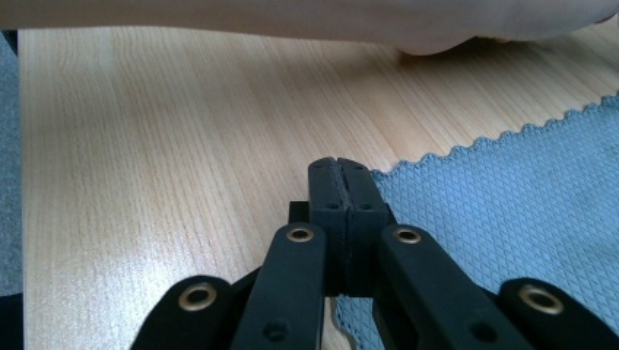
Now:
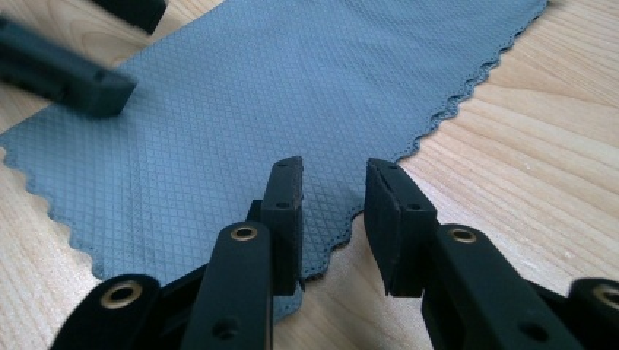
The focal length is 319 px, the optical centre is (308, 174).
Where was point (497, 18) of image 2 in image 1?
out of view
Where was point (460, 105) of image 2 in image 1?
out of view
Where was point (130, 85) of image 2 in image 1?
moved
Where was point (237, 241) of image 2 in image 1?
on the gripper
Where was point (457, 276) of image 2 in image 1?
on the gripper
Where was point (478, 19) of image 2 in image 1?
out of view
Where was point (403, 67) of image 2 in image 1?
out of view
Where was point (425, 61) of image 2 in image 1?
out of view
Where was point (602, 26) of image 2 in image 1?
out of view
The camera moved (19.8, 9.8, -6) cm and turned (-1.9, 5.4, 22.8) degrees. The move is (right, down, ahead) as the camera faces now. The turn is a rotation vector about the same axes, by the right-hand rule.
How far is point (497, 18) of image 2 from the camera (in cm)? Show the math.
Match in image 1: out of view, so can't triangulate
Estimated depth: about 16.5 cm
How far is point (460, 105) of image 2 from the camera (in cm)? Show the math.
Match in image 1: out of view, so can't triangulate
Estimated depth: about 13.6 cm
